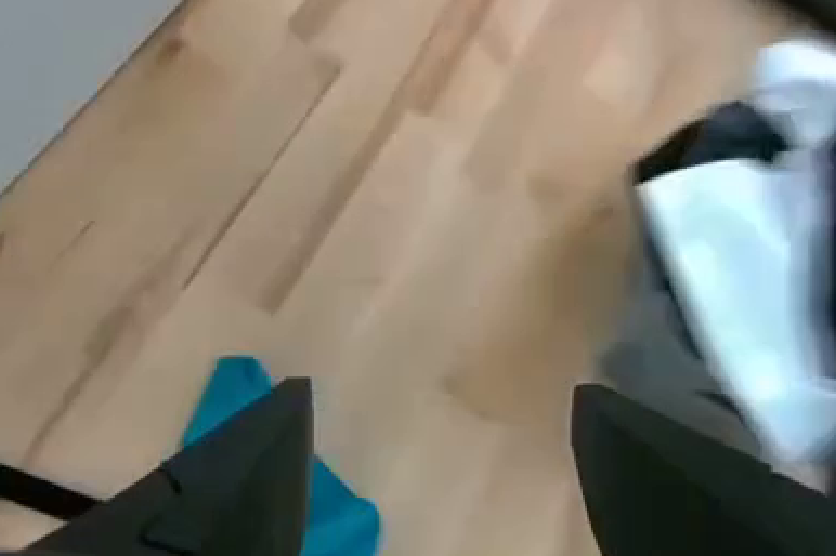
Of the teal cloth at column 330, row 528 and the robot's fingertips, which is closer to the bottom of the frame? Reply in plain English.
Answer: The teal cloth at column 330, row 528 is closer to the bottom edge than the robot's fingertips.
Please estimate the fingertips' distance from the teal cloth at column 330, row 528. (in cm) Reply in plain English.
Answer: Measured at the fingertips, my distance to the teal cloth at column 330, row 528 is 23 centimetres.
